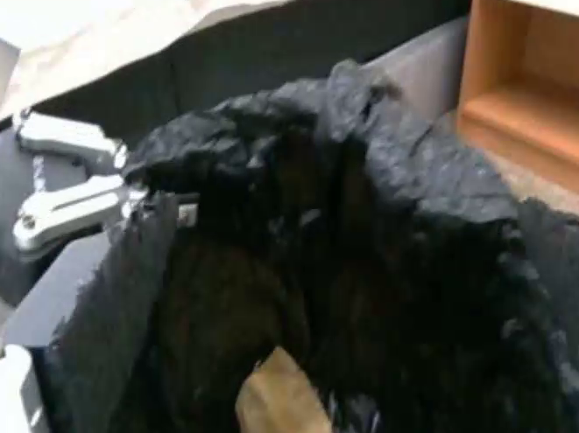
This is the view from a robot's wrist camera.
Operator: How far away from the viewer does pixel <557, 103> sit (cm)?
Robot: about 103.3 cm
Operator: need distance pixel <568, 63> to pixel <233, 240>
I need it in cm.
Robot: about 117.8 cm
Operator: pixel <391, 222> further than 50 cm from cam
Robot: no
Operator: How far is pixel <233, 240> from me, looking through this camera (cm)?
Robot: about 26.8 cm
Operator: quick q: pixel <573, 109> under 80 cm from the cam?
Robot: no
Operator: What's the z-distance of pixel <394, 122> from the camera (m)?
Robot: about 0.206 m
